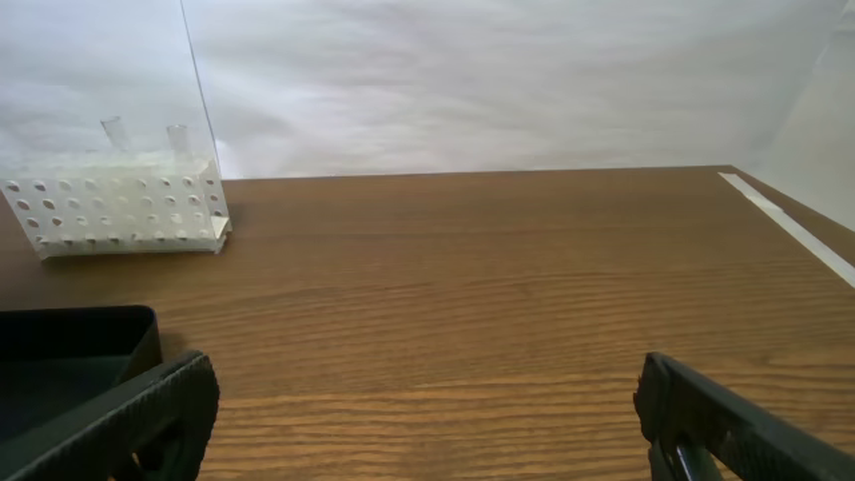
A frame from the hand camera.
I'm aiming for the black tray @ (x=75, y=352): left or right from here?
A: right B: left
B

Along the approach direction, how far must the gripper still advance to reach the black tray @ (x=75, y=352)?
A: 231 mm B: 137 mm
B

